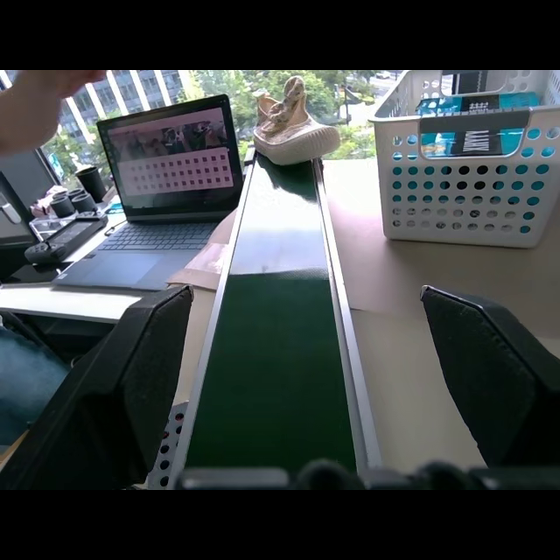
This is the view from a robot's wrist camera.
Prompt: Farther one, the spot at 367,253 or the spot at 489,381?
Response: the spot at 367,253

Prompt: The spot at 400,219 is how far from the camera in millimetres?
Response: 363 millimeters

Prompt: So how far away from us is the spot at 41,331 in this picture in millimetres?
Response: 658 millimeters

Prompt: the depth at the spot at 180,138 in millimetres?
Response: 616 millimeters

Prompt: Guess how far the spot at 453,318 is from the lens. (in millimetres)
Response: 86 millimeters

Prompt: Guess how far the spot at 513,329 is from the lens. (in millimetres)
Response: 71 millimeters

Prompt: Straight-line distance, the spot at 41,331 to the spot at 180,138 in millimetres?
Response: 457 millimeters

